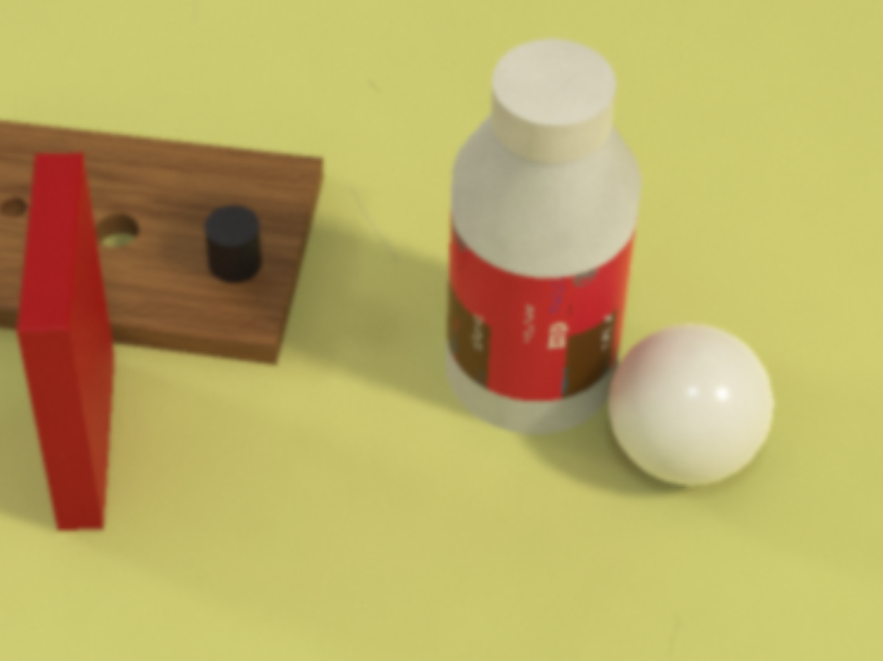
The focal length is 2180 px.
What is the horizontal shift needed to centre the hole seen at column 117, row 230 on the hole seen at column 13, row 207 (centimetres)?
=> 3.3
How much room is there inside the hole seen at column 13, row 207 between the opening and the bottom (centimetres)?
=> 0.4
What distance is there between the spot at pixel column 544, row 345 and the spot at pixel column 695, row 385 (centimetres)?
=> 4.0
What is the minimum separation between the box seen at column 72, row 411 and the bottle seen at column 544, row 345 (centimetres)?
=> 9.5
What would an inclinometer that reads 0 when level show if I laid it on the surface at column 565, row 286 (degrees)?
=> 90
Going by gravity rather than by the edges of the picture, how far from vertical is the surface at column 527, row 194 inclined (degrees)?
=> 27
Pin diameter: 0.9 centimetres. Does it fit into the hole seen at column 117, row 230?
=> Yes
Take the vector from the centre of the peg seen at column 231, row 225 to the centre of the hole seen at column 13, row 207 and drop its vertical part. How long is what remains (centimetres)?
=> 7.1
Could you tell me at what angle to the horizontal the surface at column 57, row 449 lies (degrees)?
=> 90
